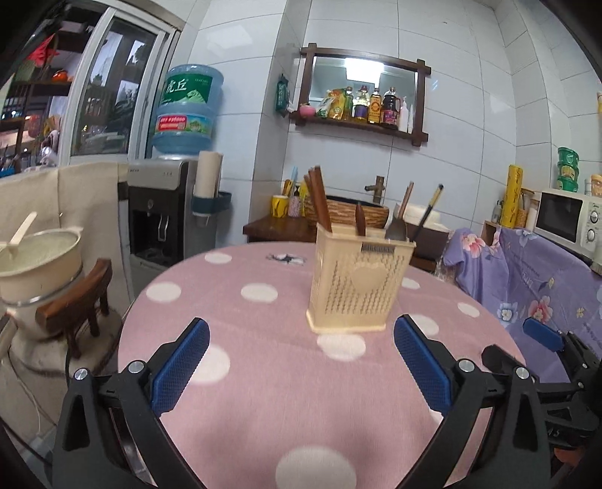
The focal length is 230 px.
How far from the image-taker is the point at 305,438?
0.552 ft

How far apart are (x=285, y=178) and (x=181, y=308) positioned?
3.562ft

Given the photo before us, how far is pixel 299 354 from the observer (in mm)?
287

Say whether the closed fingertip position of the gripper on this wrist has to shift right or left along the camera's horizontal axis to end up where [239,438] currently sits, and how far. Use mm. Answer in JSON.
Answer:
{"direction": "left", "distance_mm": 57}

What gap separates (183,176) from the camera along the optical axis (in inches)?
27.21

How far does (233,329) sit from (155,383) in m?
0.273

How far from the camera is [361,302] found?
33.1cm

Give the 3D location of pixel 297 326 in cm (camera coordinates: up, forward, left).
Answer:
(-11.5, 34.8, 0.7)

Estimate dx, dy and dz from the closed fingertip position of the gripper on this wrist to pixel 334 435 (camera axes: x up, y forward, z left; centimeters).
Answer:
(-14.5, 4.2, -3.2)

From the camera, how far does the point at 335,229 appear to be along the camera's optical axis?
352 mm

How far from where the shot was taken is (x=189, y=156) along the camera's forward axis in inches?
30.07

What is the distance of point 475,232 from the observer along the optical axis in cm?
112.5

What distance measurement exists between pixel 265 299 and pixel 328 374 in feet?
0.641

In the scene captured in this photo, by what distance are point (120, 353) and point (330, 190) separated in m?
1.213

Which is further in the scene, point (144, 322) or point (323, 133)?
point (323, 133)

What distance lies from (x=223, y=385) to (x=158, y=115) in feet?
3.125

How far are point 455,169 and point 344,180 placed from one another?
2.206 feet

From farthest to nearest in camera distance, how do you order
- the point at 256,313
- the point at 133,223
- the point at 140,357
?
the point at 133,223 → the point at 256,313 → the point at 140,357

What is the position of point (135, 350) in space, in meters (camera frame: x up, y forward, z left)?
(-0.128, 0.224, 0.217)

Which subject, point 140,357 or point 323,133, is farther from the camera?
point 323,133

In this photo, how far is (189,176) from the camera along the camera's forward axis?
0.716 m

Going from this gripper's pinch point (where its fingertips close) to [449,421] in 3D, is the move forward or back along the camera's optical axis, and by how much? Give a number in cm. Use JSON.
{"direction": "back", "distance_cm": 9.0}

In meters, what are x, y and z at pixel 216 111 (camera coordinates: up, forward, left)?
(0.606, 0.806, 0.366)

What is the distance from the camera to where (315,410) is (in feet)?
0.666

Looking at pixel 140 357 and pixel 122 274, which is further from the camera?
pixel 122 274

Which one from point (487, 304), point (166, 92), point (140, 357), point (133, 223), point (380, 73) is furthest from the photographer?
point (380, 73)

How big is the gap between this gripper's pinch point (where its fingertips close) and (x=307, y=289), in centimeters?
34.4
